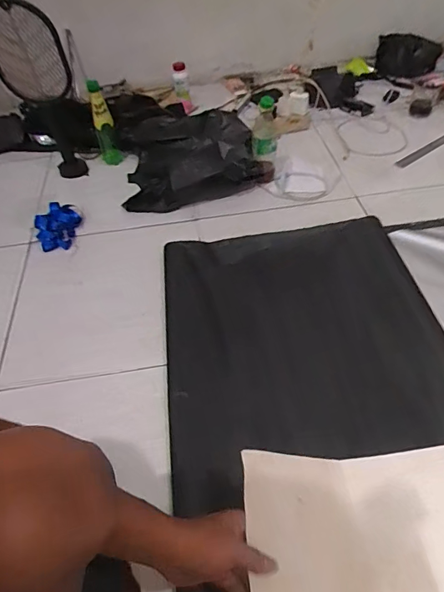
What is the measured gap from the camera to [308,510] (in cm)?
53.8

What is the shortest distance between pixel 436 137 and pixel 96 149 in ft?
3.15

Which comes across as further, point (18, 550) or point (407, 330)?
point (407, 330)

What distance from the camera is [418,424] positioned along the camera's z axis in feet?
2.08

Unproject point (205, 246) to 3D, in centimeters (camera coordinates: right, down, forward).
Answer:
(-3.6, -10.5, 90.5)

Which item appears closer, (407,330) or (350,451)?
(350,451)

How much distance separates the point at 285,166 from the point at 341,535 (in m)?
0.84

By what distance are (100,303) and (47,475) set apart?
655 mm

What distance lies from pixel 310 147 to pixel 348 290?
1.858 feet

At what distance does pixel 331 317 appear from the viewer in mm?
852

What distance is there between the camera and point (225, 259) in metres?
0.89

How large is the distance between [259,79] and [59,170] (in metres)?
0.79

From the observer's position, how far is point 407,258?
0.86m

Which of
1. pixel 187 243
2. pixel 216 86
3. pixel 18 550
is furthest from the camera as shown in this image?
pixel 216 86

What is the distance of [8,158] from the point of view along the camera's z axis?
1.20m

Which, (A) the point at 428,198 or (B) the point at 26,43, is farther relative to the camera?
(A) the point at 428,198

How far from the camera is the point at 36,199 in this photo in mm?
1070

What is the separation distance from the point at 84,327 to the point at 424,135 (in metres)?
1.06

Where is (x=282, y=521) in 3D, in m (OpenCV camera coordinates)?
(0.074, 0.273, 0.513)

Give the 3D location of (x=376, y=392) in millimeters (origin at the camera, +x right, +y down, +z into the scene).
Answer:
(237, 148, 647)

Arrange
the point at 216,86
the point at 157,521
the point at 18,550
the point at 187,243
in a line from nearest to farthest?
the point at 18,550 → the point at 157,521 → the point at 187,243 → the point at 216,86

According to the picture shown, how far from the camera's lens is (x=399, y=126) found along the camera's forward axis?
1255 mm

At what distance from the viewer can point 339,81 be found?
1.35 metres
